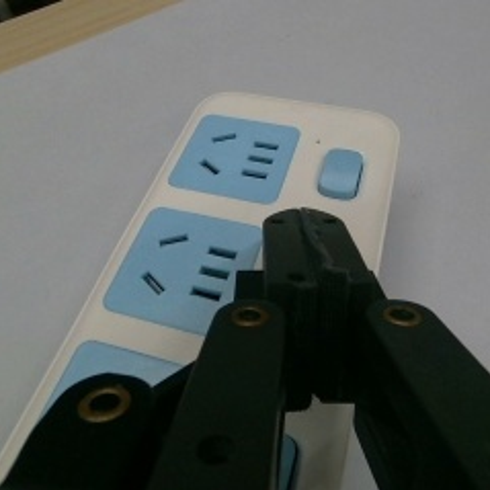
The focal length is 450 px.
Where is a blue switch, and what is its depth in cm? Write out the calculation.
Position in the image: (343, 160)
Edges: (322, 170), (358, 177)
Size in the image = √((358 - 322)² + (177 - 170)²) = 37 px
True size ≈ 1.1 cm
Distance = focal length · true size / size in the image = 450 · 1.1 / 37 = 13.4 cm
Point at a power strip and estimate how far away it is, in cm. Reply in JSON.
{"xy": [269, 156], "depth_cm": 13.8}
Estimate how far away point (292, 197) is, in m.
0.129
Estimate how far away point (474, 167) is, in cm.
17.2
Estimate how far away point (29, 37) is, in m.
0.264
